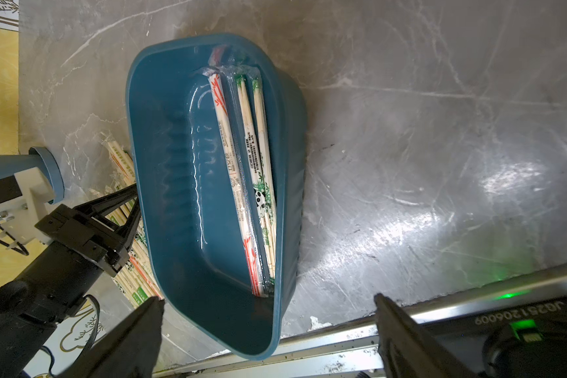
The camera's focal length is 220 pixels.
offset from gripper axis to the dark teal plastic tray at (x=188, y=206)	Left 0.087 m and down 0.053 m.
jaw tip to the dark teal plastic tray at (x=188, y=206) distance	0.188 m.
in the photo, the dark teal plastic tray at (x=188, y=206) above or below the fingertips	Above.
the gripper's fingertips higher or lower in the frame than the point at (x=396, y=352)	Higher.
